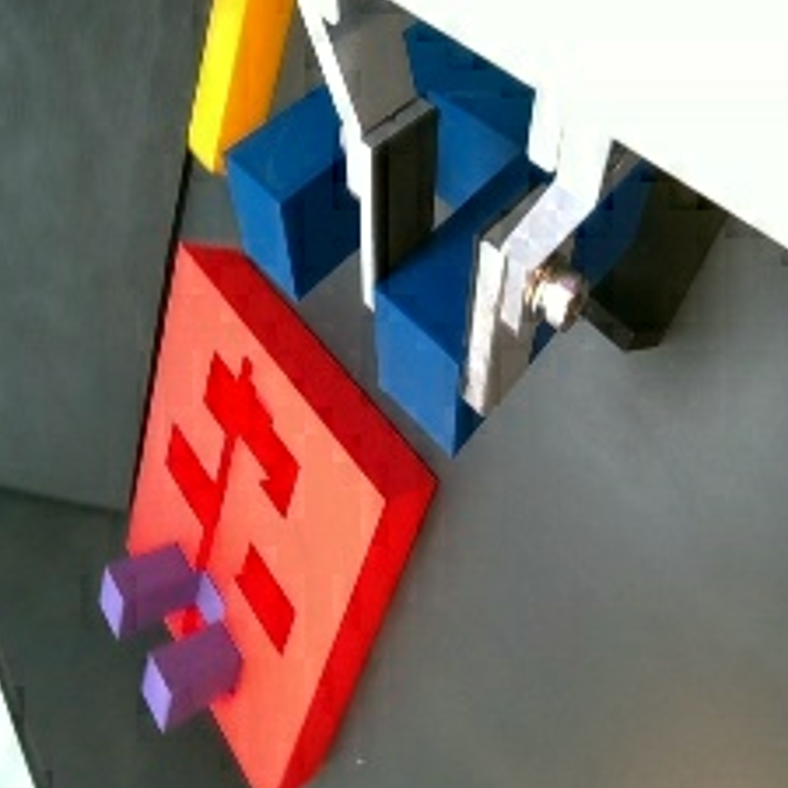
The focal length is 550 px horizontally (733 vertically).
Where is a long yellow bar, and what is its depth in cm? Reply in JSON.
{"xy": [250, 26], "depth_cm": 36.8}
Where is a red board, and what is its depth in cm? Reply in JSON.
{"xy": [267, 467], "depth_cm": 38.7}
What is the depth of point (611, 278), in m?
0.262
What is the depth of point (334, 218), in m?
0.192
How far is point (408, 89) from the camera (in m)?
0.136
